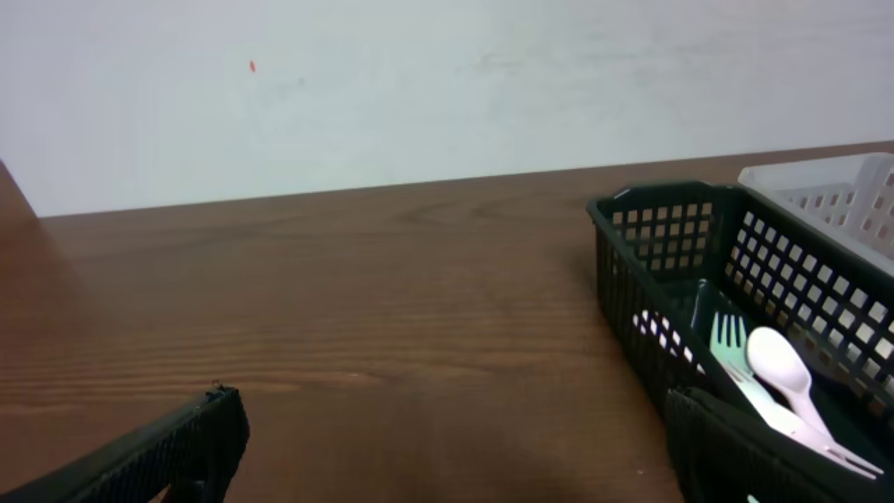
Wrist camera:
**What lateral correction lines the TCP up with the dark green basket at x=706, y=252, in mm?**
209 right

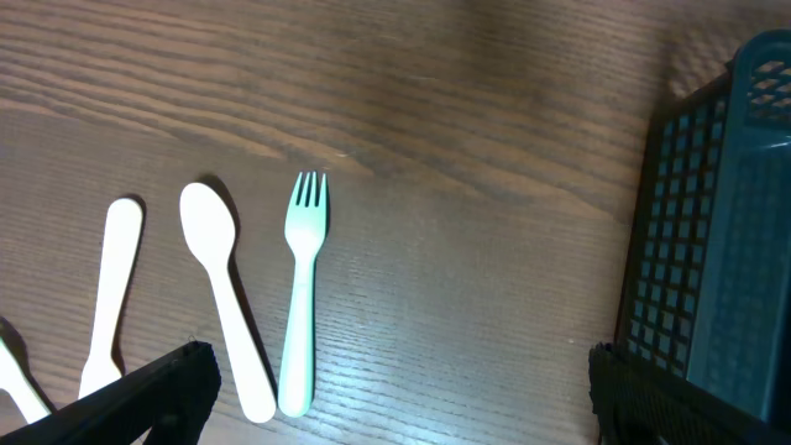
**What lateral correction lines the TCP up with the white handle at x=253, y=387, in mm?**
94 left

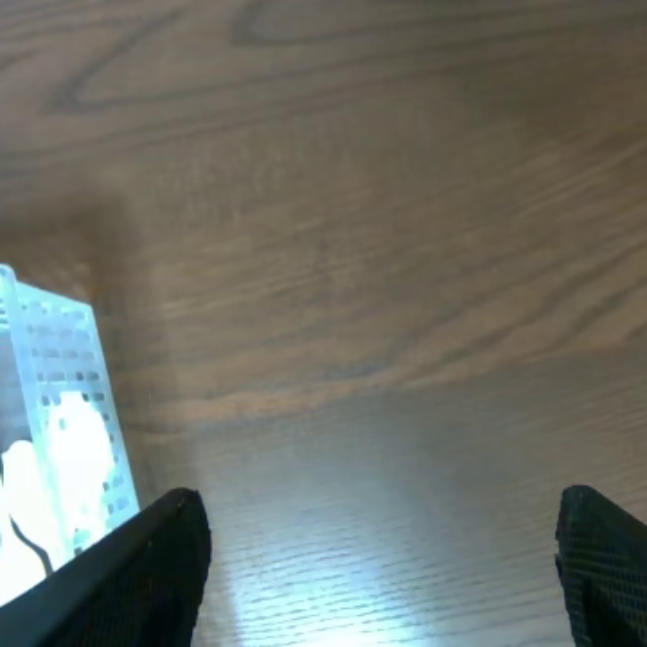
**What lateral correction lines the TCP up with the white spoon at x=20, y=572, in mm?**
227 left

